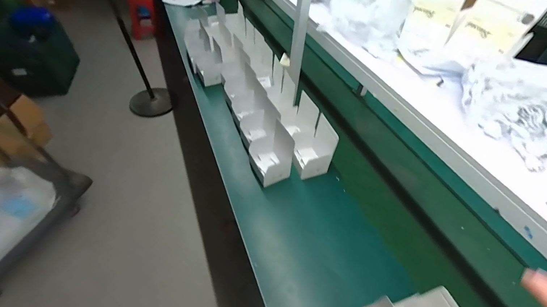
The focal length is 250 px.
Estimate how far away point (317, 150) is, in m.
0.921
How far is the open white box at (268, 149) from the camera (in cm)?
98.2
